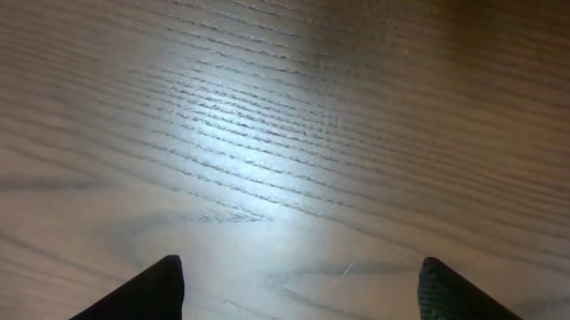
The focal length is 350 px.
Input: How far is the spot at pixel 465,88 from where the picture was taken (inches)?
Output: Approx. 5.6 inches
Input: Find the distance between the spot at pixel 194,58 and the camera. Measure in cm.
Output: Approx. 15.0 centimeters
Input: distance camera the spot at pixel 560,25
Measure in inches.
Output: Approx. 5.0 inches
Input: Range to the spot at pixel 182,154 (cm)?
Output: Approx. 17.4 centimeters
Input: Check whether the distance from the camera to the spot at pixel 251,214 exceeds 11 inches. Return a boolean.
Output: False
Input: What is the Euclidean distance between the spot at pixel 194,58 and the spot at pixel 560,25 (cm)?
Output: Approx. 14.6 centimeters
